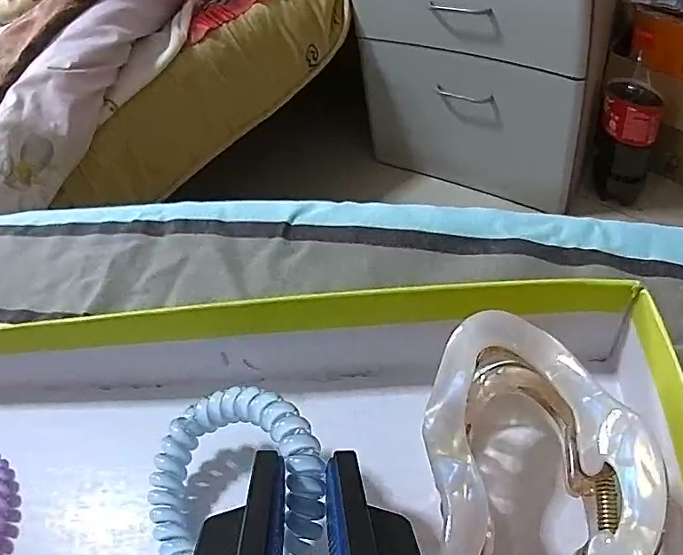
depth reading for the point at (200, 478):
14.2 centimeters
farther of the point at (292, 175) and the point at (423, 509):
the point at (292, 175)
the point at (20, 326) distance from lens:
15.0 centimeters
the point at (333, 443) range from camera:
14.5 centimeters
the point at (660, 490) depth:
8.4 centimeters
